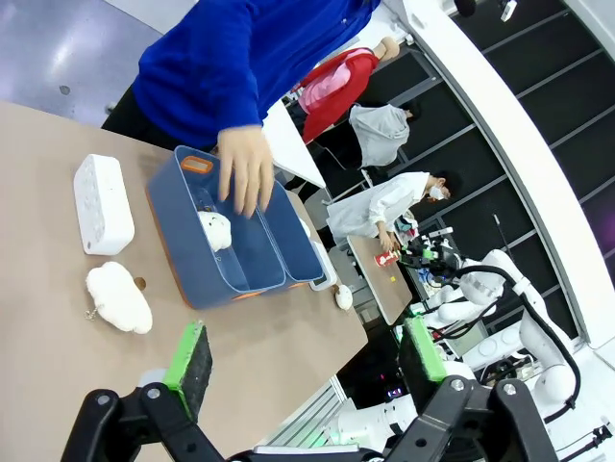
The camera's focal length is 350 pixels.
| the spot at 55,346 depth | 0.30 m |
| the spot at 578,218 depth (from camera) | 2.98 m |
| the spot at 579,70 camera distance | 2.75 m |
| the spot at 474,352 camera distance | 2.99 m |
